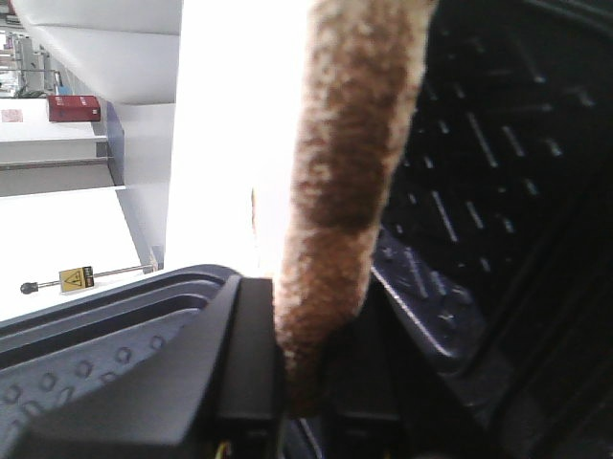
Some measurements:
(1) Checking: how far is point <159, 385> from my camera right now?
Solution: 7.2 centimeters
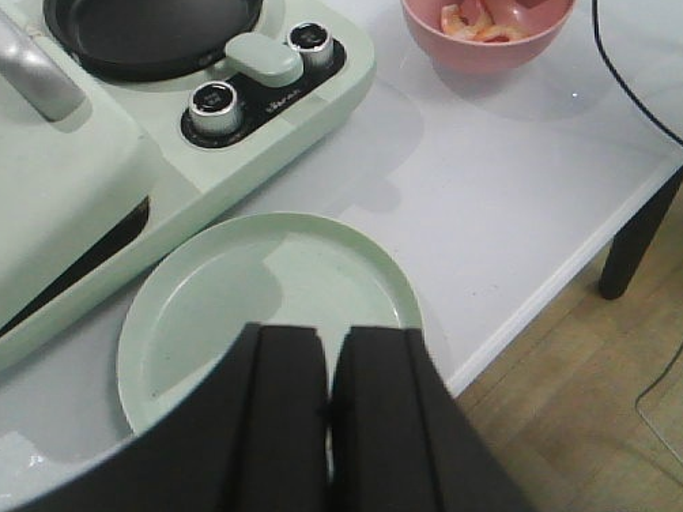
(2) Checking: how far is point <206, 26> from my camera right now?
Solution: 49.7 centimeters
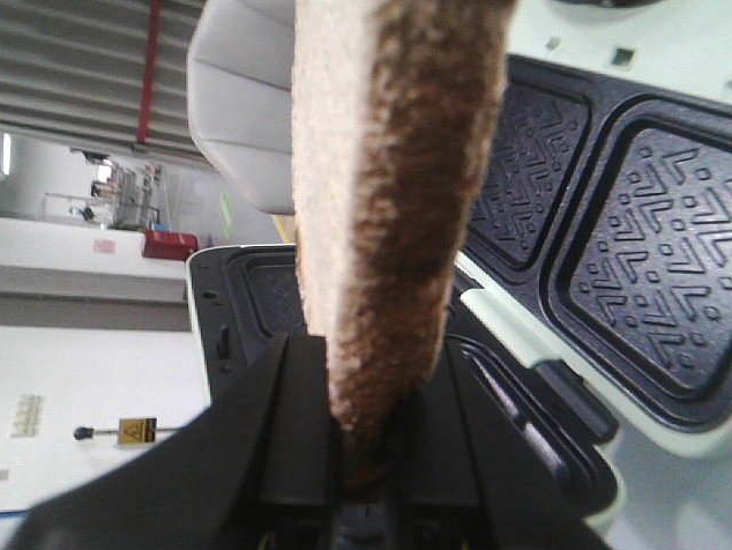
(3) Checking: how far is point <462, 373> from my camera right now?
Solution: 10.0 centimeters
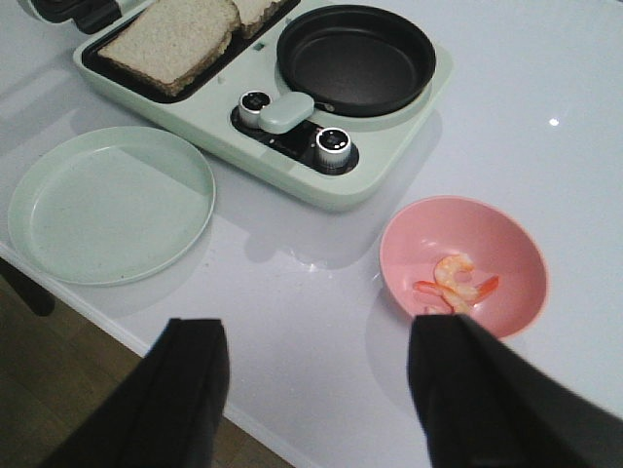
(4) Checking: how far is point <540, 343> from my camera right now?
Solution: 41.0 centimeters
